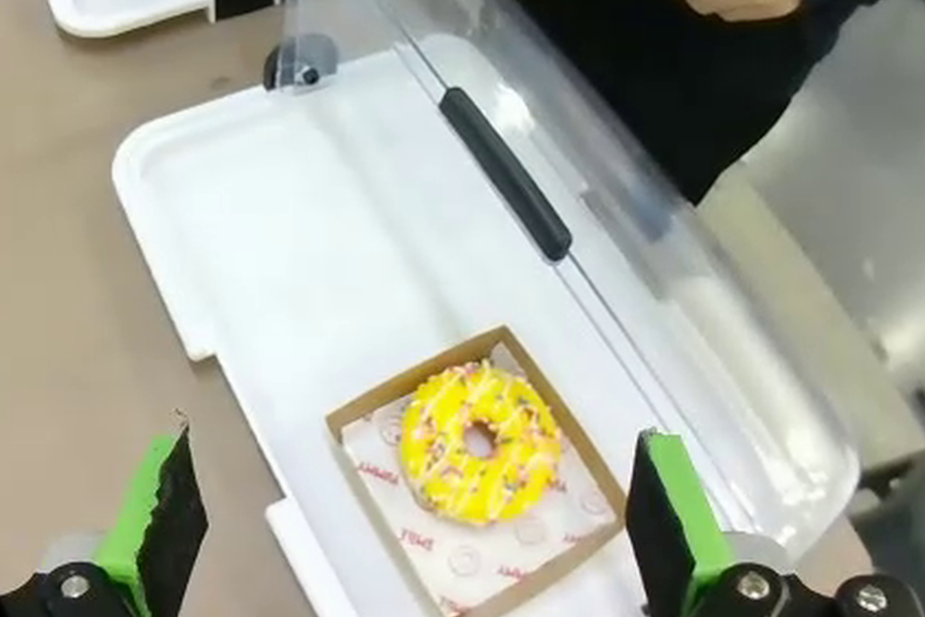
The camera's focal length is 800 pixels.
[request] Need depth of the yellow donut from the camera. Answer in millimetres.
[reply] 425
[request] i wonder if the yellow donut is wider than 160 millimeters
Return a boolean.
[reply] False
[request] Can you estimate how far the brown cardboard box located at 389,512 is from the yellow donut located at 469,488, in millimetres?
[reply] 48
